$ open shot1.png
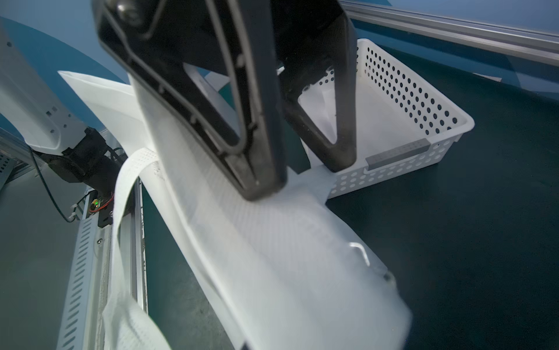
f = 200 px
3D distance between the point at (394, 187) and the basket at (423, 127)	4.4 inches
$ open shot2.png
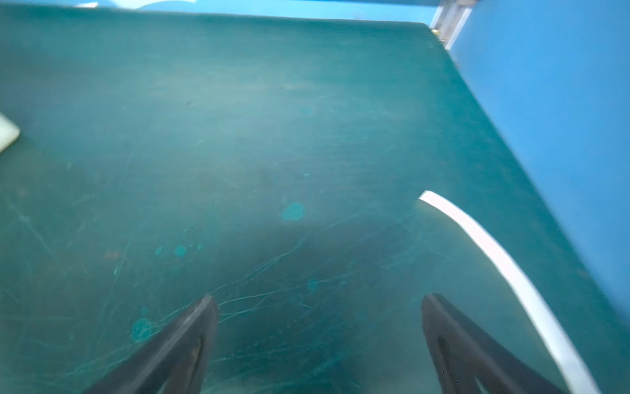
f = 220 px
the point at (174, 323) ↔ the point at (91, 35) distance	15.8 inches
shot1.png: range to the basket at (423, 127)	13.2 inches
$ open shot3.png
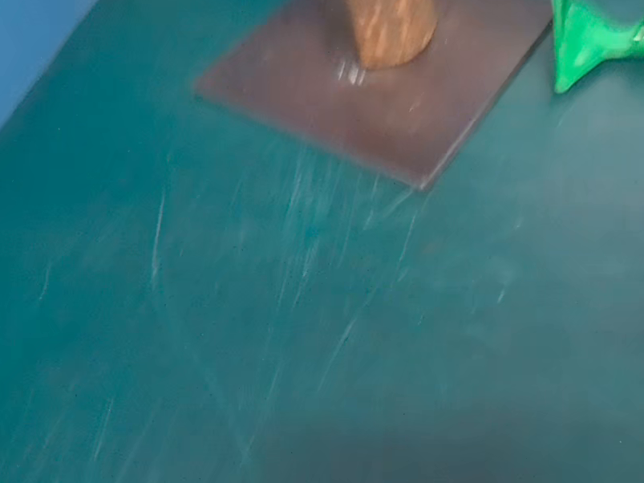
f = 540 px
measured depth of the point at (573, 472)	5.9 inches
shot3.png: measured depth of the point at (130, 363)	8.8 inches
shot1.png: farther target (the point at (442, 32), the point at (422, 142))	the point at (442, 32)
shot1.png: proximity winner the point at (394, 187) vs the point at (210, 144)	the point at (210, 144)
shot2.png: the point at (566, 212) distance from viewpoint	8.2 inches
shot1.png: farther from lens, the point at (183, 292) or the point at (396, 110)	the point at (396, 110)
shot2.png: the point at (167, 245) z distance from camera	6.6 inches
